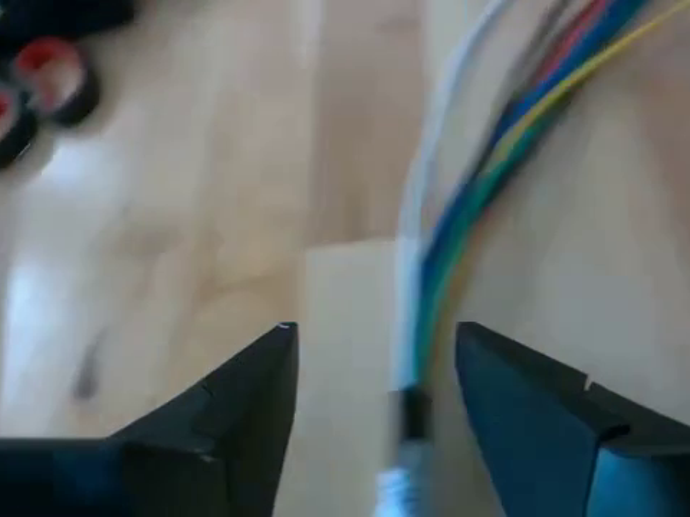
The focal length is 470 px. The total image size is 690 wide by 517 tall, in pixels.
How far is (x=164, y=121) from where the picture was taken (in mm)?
192

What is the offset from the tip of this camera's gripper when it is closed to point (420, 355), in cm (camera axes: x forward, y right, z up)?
(1.2, 1.3, -0.5)

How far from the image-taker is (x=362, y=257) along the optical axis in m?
0.140

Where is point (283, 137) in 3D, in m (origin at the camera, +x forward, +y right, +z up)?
(0.171, -0.023, 0.045)

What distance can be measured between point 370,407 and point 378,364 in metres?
0.011

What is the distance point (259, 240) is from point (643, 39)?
141mm

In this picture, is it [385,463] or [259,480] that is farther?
[385,463]

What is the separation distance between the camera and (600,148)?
0.139m

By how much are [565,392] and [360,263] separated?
3.05 inches

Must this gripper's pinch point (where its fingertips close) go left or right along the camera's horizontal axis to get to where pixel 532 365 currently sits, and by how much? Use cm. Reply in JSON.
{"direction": "right", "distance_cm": 2.5}

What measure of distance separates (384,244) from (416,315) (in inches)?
0.96

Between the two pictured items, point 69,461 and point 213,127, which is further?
point 213,127

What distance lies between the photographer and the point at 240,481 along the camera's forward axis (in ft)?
0.203

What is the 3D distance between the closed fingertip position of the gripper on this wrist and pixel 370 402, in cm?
2.0

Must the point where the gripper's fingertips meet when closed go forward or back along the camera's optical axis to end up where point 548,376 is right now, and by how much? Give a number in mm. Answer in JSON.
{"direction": "back", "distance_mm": 34}

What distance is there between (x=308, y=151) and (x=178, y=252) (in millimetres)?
57

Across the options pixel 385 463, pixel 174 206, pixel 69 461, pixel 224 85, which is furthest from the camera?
pixel 224 85

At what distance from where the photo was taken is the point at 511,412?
7.9 centimetres

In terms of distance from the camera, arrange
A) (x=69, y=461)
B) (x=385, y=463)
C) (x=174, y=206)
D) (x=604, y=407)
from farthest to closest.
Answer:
(x=174, y=206)
(x=385, y=463)
(x=604, y=407)
(x=69, y=461)

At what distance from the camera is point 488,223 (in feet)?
0.446

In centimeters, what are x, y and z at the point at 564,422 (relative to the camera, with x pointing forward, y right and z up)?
(6.5, 3.0, -2.3)

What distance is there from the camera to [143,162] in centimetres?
18.4

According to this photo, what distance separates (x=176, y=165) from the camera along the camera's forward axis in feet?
0.584

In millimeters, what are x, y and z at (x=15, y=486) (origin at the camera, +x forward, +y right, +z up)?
(35, -25, -18)

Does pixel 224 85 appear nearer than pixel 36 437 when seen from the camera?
No

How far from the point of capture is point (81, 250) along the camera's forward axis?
0.170m

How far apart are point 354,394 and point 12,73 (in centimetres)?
22.5
